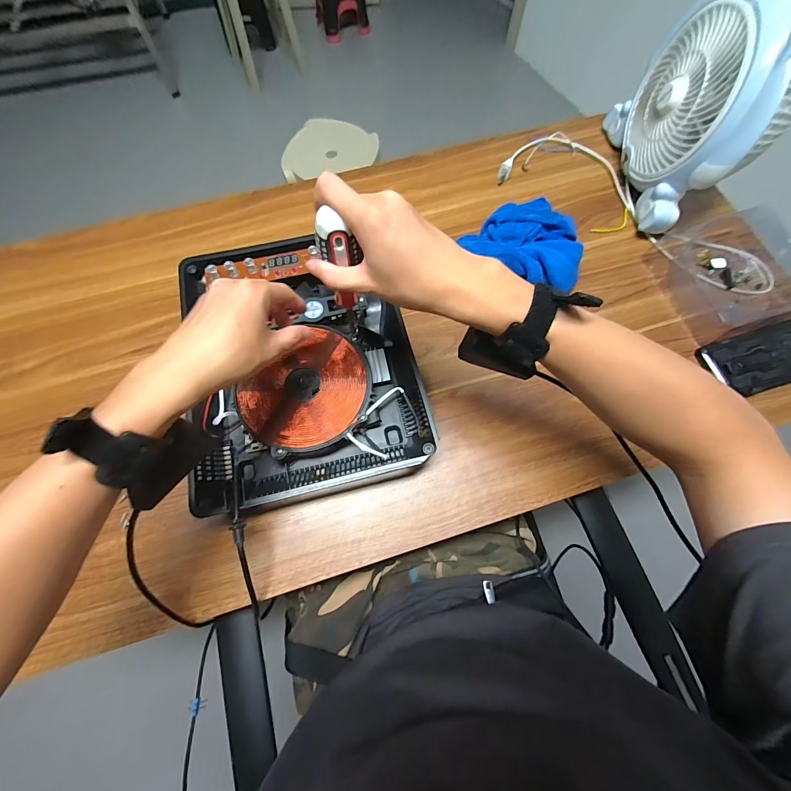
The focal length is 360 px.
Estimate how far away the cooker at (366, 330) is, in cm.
46.0
